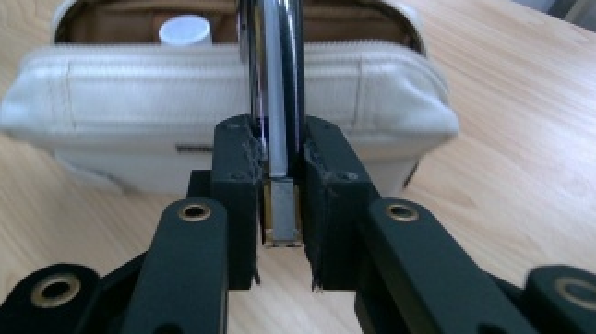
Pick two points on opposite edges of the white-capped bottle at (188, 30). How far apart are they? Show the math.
Physical size ≈ 2.5 cm
Edge pixels: (159, 30), (209, 30)
Size in the image = 209 − 159 = 50 px
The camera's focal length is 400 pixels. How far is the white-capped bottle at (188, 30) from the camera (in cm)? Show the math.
Depth = focal length × physical size / size in the image = 400 × 2.5 / 50 = 20.0 cm
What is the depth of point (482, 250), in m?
0.220
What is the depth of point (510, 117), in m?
0.287
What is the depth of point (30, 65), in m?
0.160
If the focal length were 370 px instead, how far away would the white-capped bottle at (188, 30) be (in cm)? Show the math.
Depth = focal length × physical size / size in the image = 370 × 2.5 / 50 = 18.5 cm
